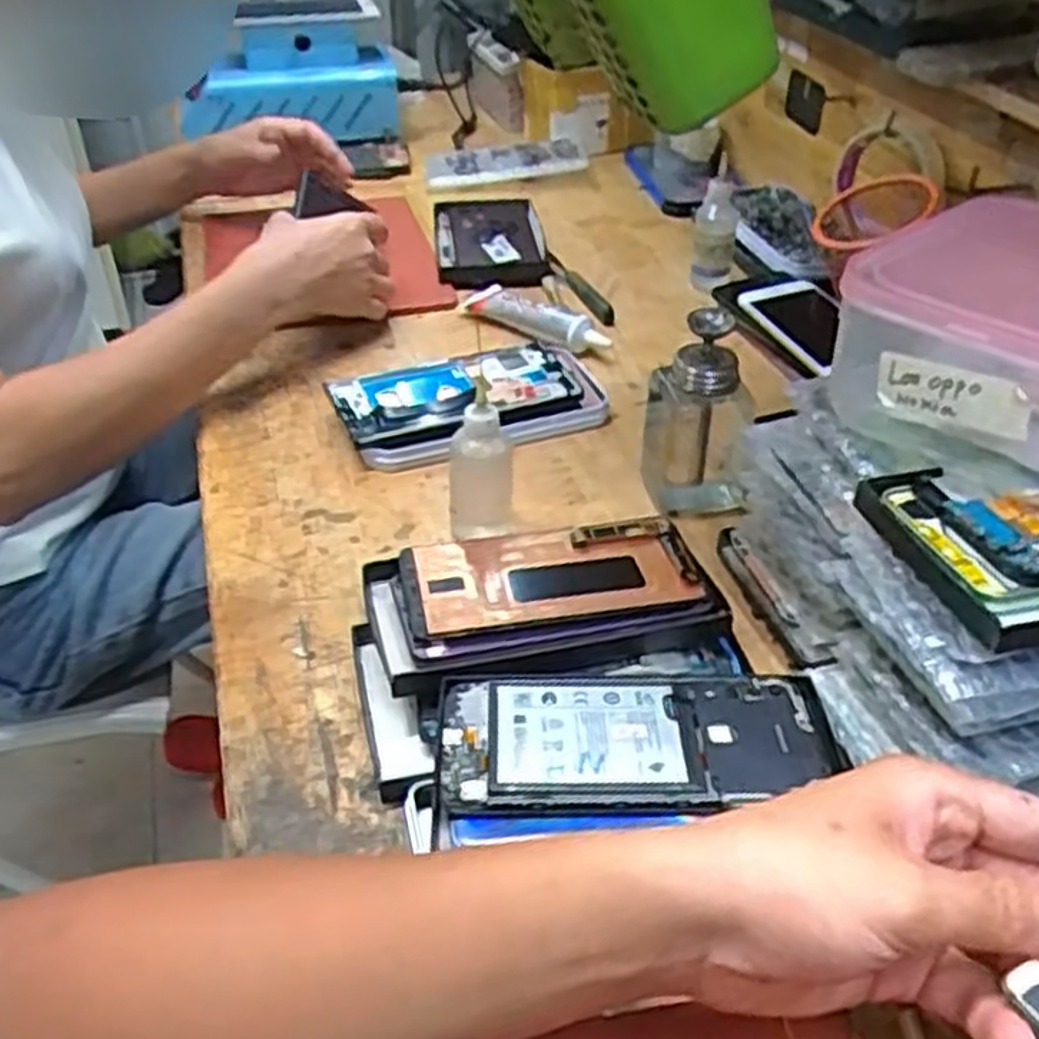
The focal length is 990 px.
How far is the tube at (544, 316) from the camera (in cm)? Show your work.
Opposite edges: (468, 294), (612, 346)
True span across the line of sight ≈ 12.1 cm
Apparent span = √((612 - 468)² + (346 - 294)²) = 153 px
Depth = focal length × true span / apparent span = 990 × 12.1 / 153 = 78.3 cm
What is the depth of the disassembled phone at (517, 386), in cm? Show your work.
Opposite edges: (345, 431), (598, 382)
True span across the line of sight ≈ 17.9 cm
Apparent span = √((598 - 345)² + (431 - 382)²) = 258 px
Depth = focal length × true span / apparent span = 990 × 17.9 / 258 = 68.7 cm
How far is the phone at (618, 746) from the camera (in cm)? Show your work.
Opposite edges: (438, 751), (837, 743)
True span across the line of sight ≈ 17.4 cm
Apparent span = √((837 - 438)² + (751 - 743)²) = 399 px
Depth = focal length × true span / apparent span = 990 × 17.4 / 399 = 43.2 cm
